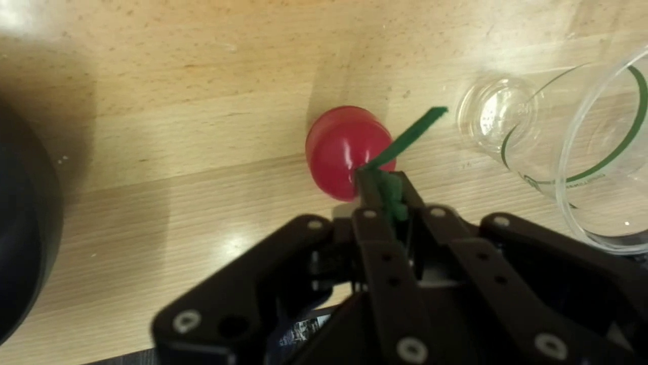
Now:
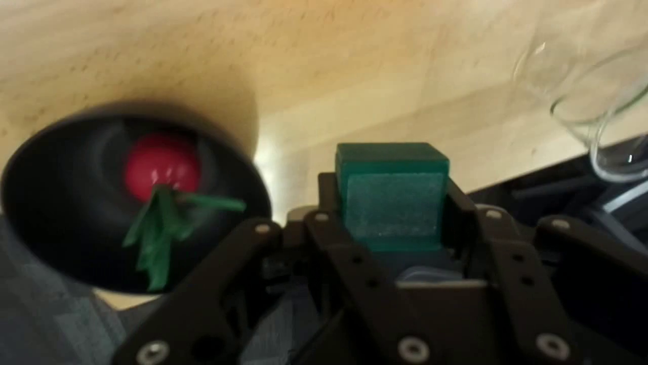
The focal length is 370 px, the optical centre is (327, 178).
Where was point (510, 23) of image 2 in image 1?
[446, 47]
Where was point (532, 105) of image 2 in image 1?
[486, 169]
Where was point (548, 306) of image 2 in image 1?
on the gripper
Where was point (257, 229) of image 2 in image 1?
on the gripper
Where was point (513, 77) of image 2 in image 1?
[457, 123]
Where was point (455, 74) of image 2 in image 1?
[379, 104]
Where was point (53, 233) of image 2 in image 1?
out of view
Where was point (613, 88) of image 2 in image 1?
[588, 163]
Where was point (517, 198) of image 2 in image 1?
hidden
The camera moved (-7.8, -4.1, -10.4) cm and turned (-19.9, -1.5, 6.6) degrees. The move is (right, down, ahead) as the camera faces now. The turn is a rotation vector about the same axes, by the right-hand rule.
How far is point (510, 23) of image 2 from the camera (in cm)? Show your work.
In image 1: (446, 47)
Lens distortion: small
Without the rotation = (446, 47) rotated by (19.9, 1.5, -6.6) degrees = (457, -146)
Parallax in y = -146 - 23 = -169 px
Pixels from centre = -146 - 178 = -324 px
Depth = (focal length * move down - pixels from centre * move ahead) / parallax = (370 * (-4.1) - (-324) * (-10.4)) / (-169) = (-1517 - 3369.6) / (-169) = -4886.6 / (-169) = 28.9 cm
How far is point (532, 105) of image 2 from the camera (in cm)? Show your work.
In image 1: (486, 169)
Lens distortion: small
Without the rotation = (486, 169) rotated by (19.9, 1.5, -6.6) degrees = (501, 12)
Parallax in y = 12 - 105 = -93 px
Pixels from centre = 12 - 178 = -166 px
Depth = (focal length * move down - pixels from centre * move ahead) / parallax = (370 * (-4.1) - (-166) * (-10.4)) / (-93) = (-1517 - 1726.4) / (-93) = -3243.4 / (-93) = 34.9 cm
